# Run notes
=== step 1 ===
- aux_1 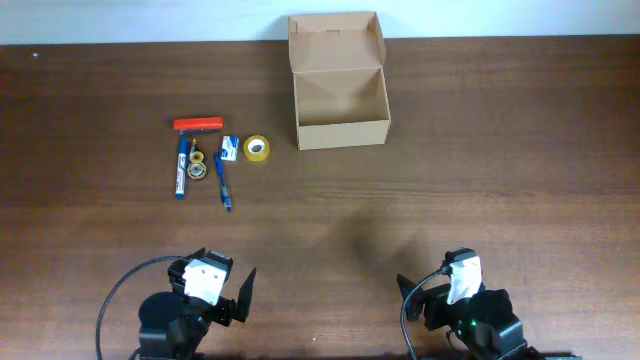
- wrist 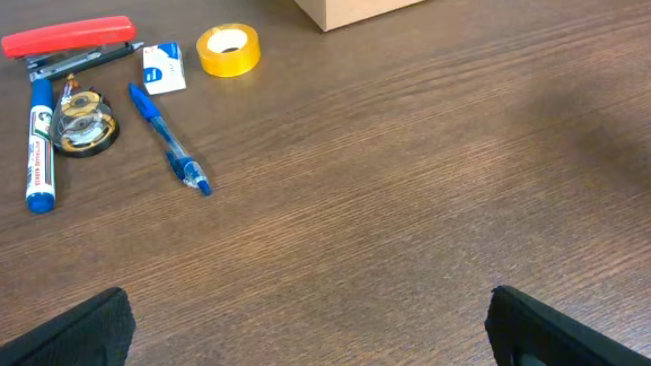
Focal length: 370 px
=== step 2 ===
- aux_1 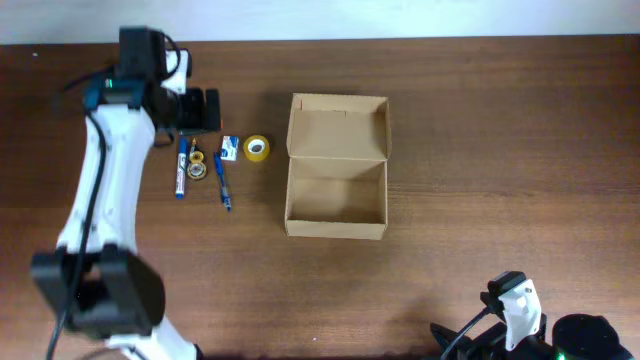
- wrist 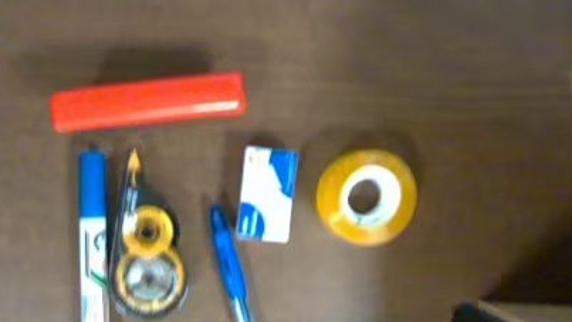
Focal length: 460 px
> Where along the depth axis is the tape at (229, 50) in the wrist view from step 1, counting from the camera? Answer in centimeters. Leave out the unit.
31.5
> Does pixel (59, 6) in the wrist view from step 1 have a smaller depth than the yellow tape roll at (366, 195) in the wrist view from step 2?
no
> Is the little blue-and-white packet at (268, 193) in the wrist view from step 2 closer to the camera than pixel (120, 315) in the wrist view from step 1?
no
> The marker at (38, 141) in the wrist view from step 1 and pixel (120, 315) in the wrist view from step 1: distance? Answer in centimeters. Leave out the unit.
23.9
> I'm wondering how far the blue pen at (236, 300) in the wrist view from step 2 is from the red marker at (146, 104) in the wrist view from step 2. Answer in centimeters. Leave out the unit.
12.7
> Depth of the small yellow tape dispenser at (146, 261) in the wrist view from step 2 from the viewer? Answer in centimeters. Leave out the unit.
26.0
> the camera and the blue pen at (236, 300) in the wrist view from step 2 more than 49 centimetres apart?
no
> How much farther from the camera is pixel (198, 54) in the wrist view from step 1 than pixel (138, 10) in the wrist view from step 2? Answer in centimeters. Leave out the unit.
6.3
